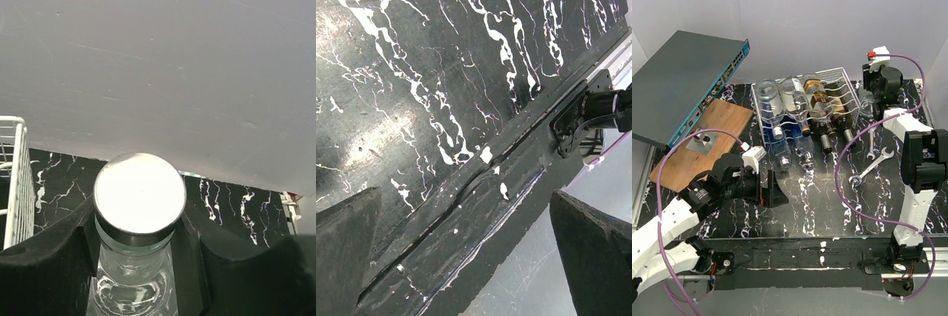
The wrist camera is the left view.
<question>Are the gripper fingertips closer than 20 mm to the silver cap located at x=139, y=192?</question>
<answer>No.</answer>
